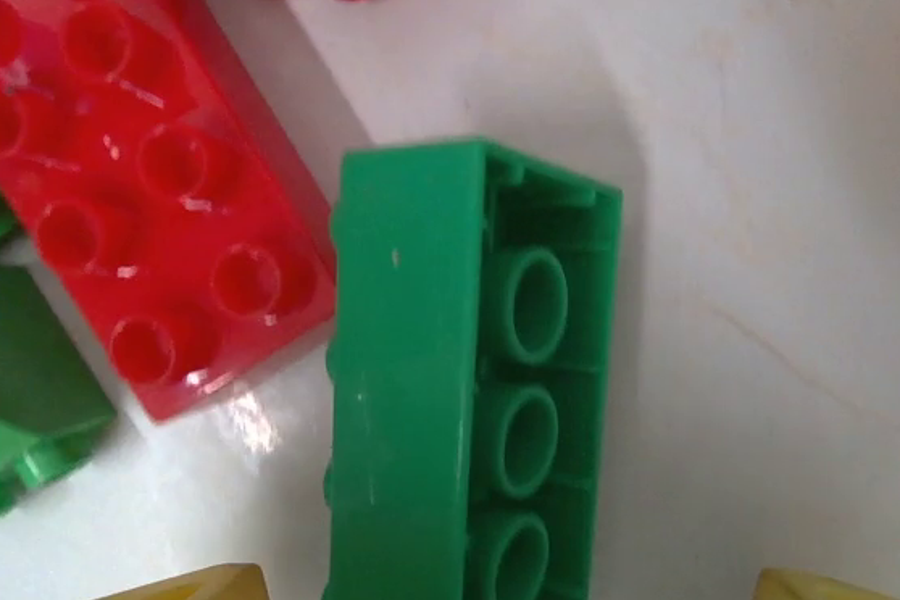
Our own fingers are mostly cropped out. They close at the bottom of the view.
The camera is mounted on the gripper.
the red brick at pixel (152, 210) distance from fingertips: 7 cm.
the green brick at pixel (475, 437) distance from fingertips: 4 cm.
